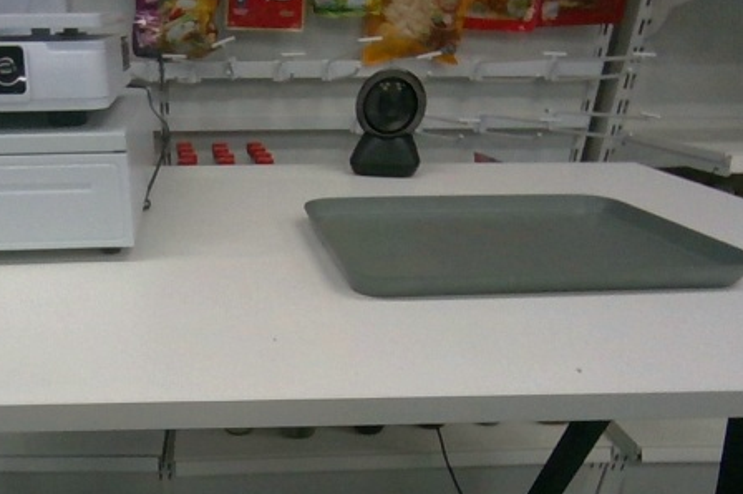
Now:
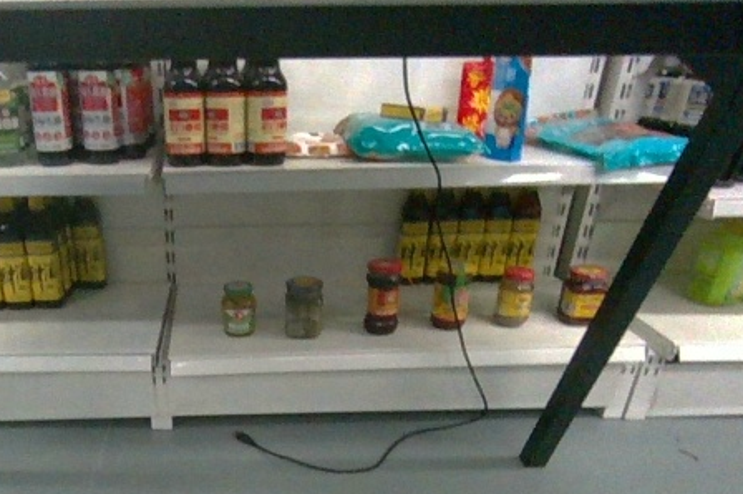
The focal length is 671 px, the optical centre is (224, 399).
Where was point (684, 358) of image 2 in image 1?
[645, 459]
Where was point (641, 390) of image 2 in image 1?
[608, 483]
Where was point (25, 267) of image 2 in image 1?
hidden
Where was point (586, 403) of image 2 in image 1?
[564, 493]
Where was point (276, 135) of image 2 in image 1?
hidden
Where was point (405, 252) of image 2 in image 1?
hidden
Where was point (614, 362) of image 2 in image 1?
[583, 461]
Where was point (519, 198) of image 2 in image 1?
hidden
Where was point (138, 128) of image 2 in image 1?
hidden
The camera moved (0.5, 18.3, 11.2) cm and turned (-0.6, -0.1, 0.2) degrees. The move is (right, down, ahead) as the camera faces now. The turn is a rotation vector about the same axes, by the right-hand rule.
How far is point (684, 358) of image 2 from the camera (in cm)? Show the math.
Same point in image 1: (645, 459)
Lens distortion: too large to triangulate
Depth by eye ≈ 125.9 cm
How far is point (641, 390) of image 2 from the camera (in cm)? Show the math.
Same point in image 1: (608, 483)
Lens distortion: small
With the camera's turn undone = (608, 483) rotated by (0.6, 0.1, -0.2) degrees = (609, 475)
Disparity in y = 475 - 390 = 85 px
Pixels from centre = 475 - 399 = 76 px
Depth = (focal length * move down - pixels from centre * move ahead) / disparity = (671 * 18.3 - 76 * 11.2) / 85 = (12279.3 - 851.2) / 85 = 11428.1 / 85 = 134.4 cm
